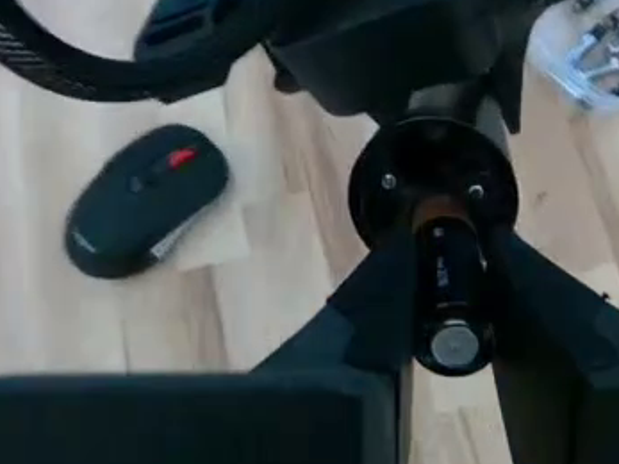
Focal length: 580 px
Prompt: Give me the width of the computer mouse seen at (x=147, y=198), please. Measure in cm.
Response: 6.2cm.

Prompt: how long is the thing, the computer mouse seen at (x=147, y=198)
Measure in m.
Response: 0.109m.

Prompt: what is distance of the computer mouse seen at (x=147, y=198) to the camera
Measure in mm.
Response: 347mm.

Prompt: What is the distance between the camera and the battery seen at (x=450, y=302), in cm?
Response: 8.7cm.

